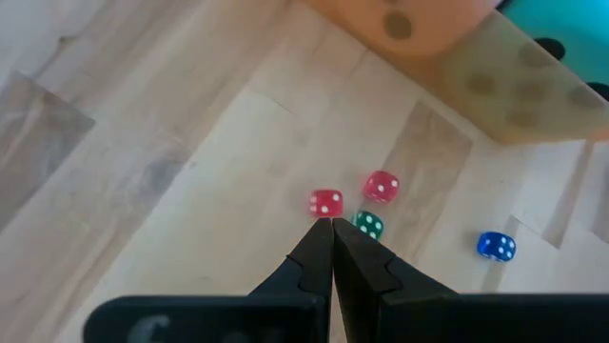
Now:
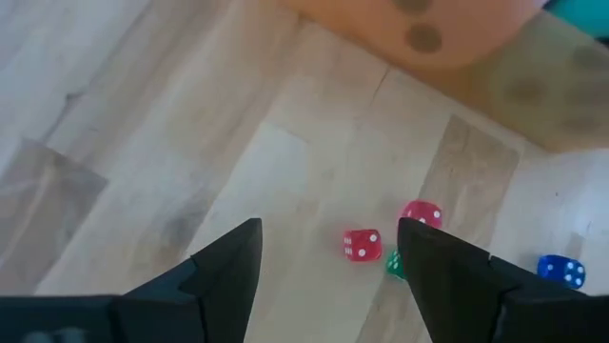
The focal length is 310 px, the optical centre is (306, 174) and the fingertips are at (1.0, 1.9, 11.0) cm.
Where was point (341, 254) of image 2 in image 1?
[306, 210]
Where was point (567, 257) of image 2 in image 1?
[504, 234]
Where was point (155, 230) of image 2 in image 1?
[136, 173]
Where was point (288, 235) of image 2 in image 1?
[260, 190]
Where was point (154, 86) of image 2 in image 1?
[146, 41]
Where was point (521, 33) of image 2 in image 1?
[478, 29]
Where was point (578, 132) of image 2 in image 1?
[521, 126]
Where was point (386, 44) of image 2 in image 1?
[364, 27]
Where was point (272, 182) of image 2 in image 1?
[249, 141]
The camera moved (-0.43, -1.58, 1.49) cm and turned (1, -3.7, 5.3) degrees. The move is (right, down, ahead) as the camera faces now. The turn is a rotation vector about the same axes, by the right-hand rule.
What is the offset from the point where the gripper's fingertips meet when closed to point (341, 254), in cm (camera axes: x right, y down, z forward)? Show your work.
In image 1: (306, 210)
Lens distortion: small
Without the rotation = (306, 210) rotated by (-1, 3.7, -5.3) degrees = (330, 215)
Parallax in y = 215 - 254 = -39 px
Pixels from centre = 215 - 174 = 41 px
Depth = (focal length × move down - pixels from centre × move ahead) / parallax = (310 × (-1.58) - 41 × 1.49) / (-39) = (-489.8 - 61.09) / (-39) = -550.89 / (-39) = 14.1 cm
Right of the camera = (x - centre x) × depth / focal length = (341 - 306) × 14.1 / 310 = 1.6 cm
Down from the camera = (y - centre y) × depth / focal length = (254 - 174) × 14.1 / 310 = 3.6 cm
From the fingertips = (right, down, depth) - fingertips = (1.6, 3.6, 14.1) - (1.0, 1.9, 11.0) = (0.6, 1.7, 3.1) cm
Would the fingertips close on that exact spot? no
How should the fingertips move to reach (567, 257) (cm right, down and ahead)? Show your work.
In image 1: (504, 234)
Lens distortion: small
Without the rotation = (504, 234) rotated by (-1, 3.7, -5.3) degrees = (539, 222)
Parallax in y = 222 - 257 = -35 px
Pixels from centre = 222 - 174 = 48 px
Depth = (focal length × move down - pixels from centre × move ahead) / parallax = (310 × (-1.58) - 48 × 1.49) / (-35) = (-489.8 - 71.52) / (-35) = -561.32 / (-35) = 16.0 cm
Right of the camera ≈ 13.7 cm
Down from the camera ≈ 4.4 cm
From the fingertips = (right, down, depth) - fingertips = (13.7, 4.4, 16.0) - (1.0, 1.9, 11.0) = (12.7, 2.5, 5.0) cm
Would the fingertips close on that exact spot? no
